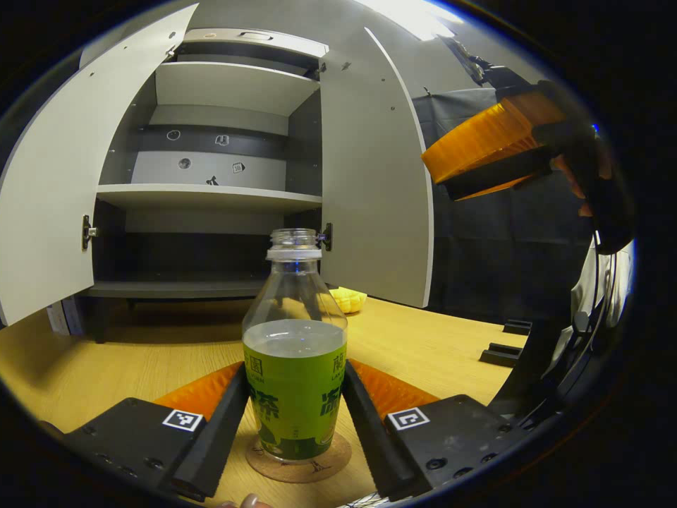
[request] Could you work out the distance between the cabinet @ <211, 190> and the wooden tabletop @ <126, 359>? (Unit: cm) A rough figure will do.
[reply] 38 centimetres.
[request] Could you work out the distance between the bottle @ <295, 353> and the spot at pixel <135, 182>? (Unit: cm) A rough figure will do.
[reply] 71 centimetres.
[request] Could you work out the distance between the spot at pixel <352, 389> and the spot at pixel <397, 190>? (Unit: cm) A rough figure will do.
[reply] 30 centimetres.
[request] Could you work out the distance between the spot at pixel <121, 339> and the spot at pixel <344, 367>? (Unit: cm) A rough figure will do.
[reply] 47 centimetres.
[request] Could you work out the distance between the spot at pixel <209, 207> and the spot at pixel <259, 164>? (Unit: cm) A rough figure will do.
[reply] 27 centimetres.
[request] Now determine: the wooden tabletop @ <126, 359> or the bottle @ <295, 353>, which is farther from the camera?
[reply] The wooden tabletop.
